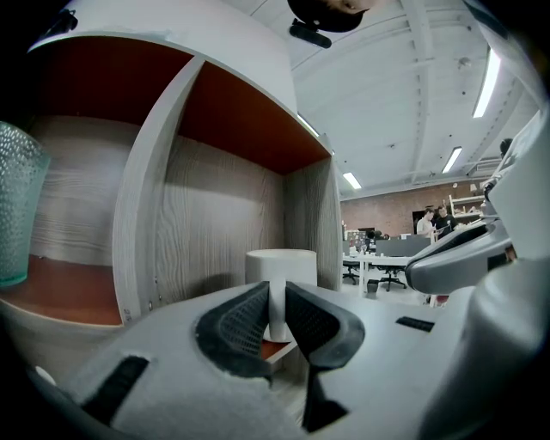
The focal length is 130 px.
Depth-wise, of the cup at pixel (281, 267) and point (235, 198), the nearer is the cup at pixel (281, 267).
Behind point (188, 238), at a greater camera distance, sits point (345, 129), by 167 centimetres.
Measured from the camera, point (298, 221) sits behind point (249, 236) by 4 centimetres.
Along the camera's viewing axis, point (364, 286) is 199 centimetres out.
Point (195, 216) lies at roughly 17 centimetres from the camera.
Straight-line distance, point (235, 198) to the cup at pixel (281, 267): 15 centimetres.
